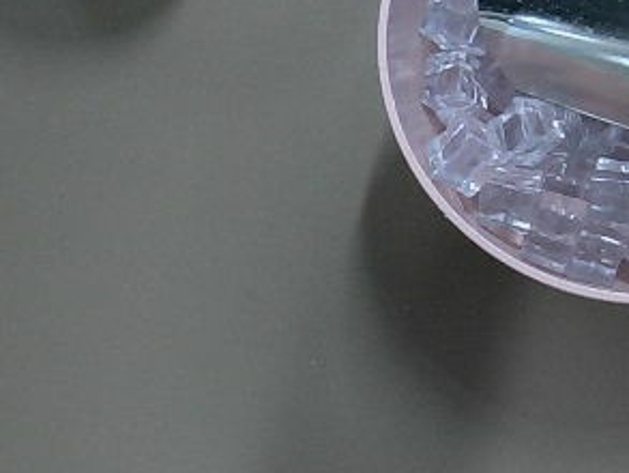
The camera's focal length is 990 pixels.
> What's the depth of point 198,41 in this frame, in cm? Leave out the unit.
49.5
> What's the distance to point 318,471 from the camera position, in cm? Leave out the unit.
43.6
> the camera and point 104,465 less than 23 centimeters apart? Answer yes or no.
no
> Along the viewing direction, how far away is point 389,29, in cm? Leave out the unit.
38.0
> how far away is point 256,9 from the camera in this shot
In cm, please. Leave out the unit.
49.4
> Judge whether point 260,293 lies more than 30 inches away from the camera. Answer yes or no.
no
